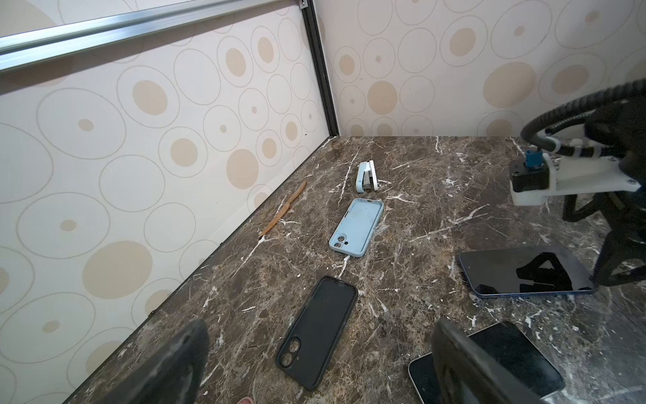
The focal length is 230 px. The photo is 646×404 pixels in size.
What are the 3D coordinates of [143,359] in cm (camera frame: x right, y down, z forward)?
(-30.4, 25.4, 38.9)

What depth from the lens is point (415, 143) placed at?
67.2 cm

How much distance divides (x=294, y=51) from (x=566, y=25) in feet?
2.146

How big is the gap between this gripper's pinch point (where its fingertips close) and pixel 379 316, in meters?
0.283

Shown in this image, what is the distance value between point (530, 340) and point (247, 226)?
0.554 meters

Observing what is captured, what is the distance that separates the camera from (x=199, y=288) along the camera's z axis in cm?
47.6

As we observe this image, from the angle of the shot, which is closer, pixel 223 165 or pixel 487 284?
pixel 487 284

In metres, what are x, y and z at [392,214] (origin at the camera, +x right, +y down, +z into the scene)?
(0.155, 0.026, 0.486)

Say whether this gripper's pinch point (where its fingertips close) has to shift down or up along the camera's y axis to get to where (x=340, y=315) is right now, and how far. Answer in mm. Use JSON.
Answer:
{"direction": "down", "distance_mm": 115}

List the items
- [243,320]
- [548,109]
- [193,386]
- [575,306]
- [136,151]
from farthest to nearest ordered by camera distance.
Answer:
1. [548,109]
2. [136,151]
3. [243,320]
4. [575,306]
5. [193,386]

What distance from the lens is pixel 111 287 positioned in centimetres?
43.0

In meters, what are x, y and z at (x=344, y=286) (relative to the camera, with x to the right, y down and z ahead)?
(0.042, 0.136, 0.389)

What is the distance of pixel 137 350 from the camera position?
406 millimetres

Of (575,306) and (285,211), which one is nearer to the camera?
(575,306)

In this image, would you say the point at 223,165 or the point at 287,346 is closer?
the point at 287,346

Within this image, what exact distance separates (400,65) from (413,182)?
370mm

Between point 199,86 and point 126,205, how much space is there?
0.279 meters

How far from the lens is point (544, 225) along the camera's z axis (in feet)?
1.228

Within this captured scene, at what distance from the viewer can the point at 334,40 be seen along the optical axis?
738 mm

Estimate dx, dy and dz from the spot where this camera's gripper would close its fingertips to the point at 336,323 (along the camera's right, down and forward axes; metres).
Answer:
(0.027, 0.124, 0.252)

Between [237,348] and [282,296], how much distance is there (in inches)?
3.92

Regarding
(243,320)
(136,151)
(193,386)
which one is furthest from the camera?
(136,151)

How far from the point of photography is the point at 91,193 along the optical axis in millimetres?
391

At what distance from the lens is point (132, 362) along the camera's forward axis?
1.287 ft

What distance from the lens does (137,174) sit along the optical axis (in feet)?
1.448

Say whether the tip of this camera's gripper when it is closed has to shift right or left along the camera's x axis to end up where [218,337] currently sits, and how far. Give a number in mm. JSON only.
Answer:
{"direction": "left", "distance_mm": 171}

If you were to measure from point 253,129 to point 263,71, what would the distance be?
153 mm
